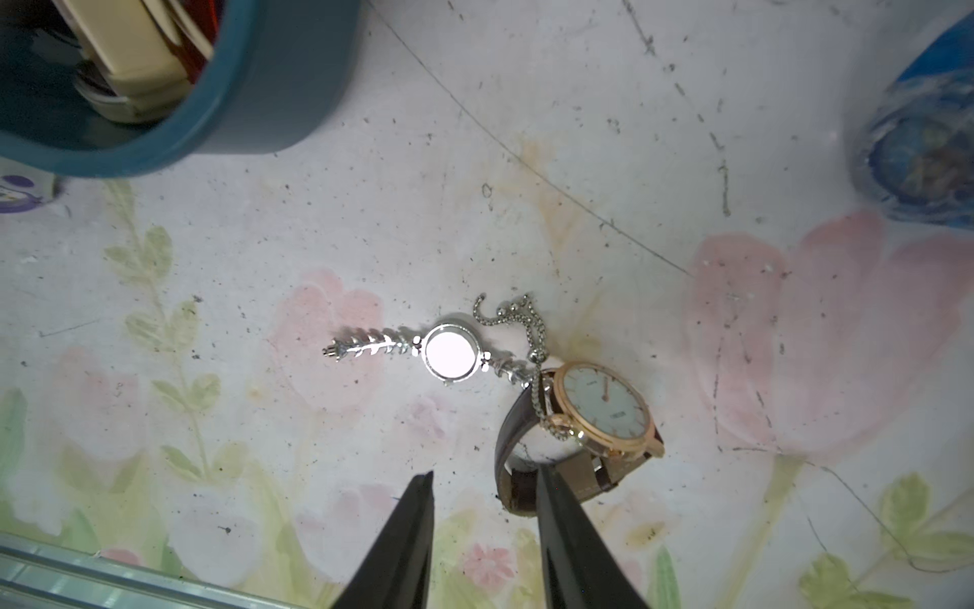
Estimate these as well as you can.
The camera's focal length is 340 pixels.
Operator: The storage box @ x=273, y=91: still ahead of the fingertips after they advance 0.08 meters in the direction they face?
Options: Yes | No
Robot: No
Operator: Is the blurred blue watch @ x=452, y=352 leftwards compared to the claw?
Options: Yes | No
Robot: Yes
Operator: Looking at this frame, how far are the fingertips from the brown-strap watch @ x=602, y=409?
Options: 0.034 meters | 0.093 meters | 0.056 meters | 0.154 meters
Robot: 0.056 meters
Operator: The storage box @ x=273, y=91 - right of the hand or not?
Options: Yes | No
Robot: No
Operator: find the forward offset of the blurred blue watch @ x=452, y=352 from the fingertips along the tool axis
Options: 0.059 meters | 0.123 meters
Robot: 0.059 meters
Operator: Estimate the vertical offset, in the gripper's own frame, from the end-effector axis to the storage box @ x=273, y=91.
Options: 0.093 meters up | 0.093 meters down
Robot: 0.093 meters up
